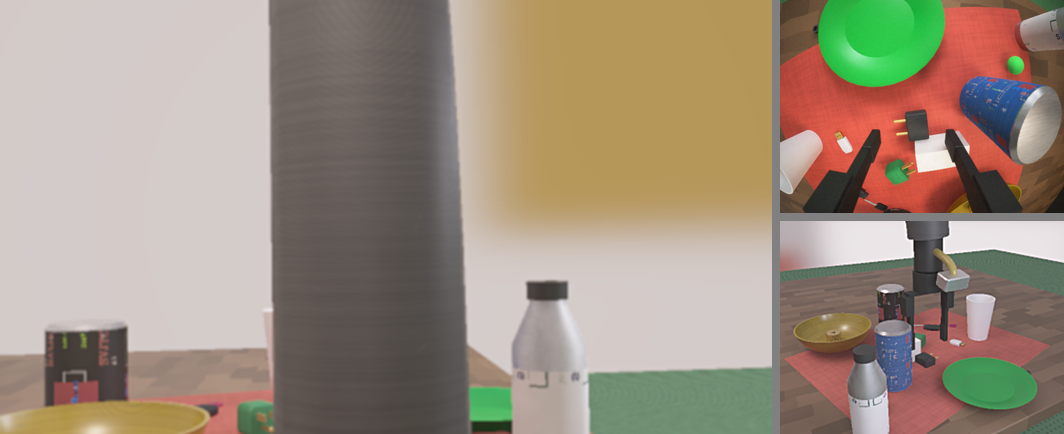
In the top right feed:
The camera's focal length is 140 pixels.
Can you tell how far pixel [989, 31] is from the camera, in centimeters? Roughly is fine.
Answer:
17 cm
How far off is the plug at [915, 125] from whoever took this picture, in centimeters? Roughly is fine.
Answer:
18 cm
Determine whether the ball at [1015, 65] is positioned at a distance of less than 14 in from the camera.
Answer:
yes
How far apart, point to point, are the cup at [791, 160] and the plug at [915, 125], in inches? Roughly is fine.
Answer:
7 in
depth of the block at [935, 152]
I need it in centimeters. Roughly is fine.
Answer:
16 cm
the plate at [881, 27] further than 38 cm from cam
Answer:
no
